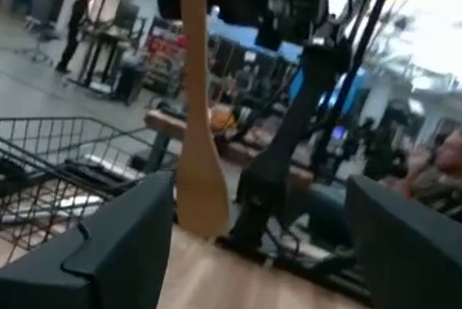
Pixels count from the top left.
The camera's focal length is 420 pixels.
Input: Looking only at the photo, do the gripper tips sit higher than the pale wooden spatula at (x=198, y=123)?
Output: No.
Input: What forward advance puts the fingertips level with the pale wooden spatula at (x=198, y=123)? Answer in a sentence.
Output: The along-axis distance from the fingertips to the pale wooden spatula at (x=198, y=123) works out to 26.8 cm.
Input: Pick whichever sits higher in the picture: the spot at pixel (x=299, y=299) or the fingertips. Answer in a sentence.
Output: The fingertips are higher in the picture.
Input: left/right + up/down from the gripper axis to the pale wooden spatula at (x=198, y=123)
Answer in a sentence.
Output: Move the gripper 3.3 cm to the left and 7.4 cm down.
